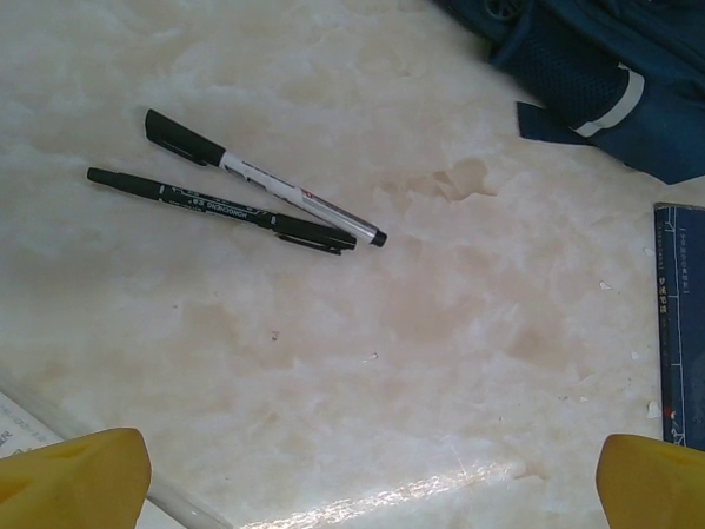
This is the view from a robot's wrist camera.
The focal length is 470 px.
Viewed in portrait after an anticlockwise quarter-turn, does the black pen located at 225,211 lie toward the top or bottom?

bottom

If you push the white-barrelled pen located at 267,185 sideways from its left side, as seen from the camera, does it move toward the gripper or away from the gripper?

toward the gripper

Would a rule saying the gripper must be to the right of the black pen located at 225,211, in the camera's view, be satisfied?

yes

